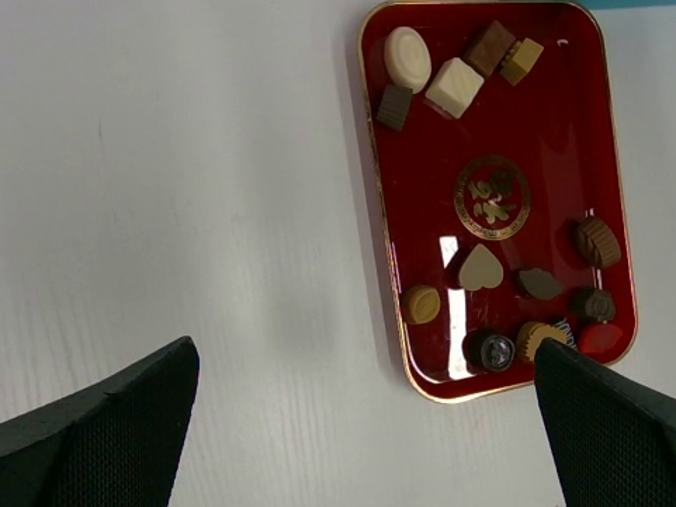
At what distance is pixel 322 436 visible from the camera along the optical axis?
1.059ft

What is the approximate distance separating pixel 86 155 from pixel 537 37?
0.288 metres

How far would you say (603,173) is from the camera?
1.185ft

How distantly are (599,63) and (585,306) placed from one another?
160 millimetres

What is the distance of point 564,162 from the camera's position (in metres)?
0.365

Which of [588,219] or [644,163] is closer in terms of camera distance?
[588,219]

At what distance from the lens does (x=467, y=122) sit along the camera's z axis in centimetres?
35.2

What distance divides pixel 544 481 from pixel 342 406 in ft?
0.493

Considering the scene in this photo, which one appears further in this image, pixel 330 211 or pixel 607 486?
pixel 330 211

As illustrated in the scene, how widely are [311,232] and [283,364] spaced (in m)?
0.079

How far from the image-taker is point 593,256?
0.350m

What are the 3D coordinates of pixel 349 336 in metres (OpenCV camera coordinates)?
(0.007, 0.050, 0.330)

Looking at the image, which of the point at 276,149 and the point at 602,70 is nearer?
the point at 276,149

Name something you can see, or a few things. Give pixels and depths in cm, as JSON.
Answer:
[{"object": "red tray", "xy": [489, 145], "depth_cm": 35.5}]

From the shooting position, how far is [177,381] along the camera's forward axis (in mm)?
135

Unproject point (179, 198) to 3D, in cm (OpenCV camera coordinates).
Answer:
(-8.7, -3.0, 31.5)

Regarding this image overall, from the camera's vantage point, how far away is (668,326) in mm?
378

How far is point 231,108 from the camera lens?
0.324 meters
